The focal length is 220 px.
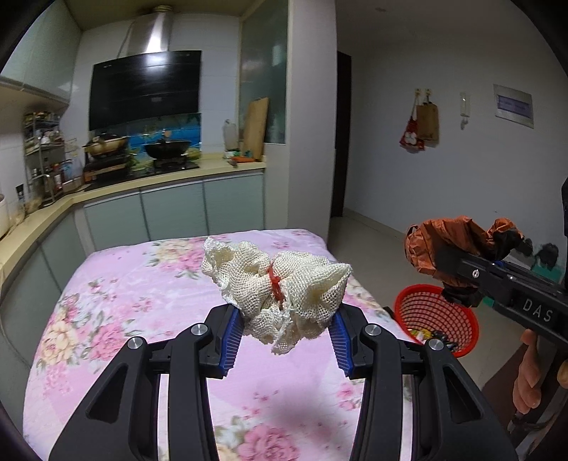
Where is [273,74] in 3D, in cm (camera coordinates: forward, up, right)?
(100.5, 92.3, -5.8)

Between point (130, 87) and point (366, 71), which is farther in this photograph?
point (366, 71)

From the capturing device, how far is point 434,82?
4.053 ft

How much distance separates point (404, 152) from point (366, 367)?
2.255 m

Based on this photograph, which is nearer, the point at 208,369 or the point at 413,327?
the point at 208,369

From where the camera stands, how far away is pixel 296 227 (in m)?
1.265

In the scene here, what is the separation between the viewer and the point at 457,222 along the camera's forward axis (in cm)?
11.0

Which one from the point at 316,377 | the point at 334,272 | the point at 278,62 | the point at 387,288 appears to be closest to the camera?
the point at 334,272

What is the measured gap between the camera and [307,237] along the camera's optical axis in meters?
0.595

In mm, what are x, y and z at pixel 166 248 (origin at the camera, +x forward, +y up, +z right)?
(493, -32, -294)

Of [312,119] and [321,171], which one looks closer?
[312,119]

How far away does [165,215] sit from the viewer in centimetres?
109.3

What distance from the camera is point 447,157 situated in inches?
55.89

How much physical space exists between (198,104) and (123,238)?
3.468 ft

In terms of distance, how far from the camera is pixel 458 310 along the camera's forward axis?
355 mm

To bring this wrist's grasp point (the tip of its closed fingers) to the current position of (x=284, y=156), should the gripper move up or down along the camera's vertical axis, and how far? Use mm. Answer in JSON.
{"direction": "up", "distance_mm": 448}

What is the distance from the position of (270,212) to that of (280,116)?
0.588 m

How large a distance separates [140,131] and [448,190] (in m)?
2.566

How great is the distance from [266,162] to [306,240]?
0.851m

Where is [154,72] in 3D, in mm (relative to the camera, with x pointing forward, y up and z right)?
(1001, 1140, -897)

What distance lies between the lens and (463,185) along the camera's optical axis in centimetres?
135.8

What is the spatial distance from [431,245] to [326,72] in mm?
1221

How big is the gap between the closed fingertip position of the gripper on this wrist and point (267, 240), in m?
0.438

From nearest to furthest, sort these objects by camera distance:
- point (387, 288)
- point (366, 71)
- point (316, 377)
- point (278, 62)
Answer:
point (316, 377)
point (278, 62)
point (387, 288)
point (366, 71)

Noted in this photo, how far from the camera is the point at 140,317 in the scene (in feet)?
0.979

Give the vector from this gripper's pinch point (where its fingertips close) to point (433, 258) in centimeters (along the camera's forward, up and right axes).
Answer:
(0.5, 1.8, 11.2)

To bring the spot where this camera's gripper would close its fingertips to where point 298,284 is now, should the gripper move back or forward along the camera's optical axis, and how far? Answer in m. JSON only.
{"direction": "back", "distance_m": 0.040}
